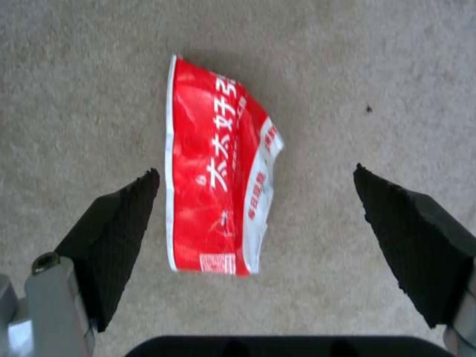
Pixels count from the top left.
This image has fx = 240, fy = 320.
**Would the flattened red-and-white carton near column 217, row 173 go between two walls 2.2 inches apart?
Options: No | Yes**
No

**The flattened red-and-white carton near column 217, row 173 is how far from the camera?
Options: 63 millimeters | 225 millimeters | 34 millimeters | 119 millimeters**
225 millimeters

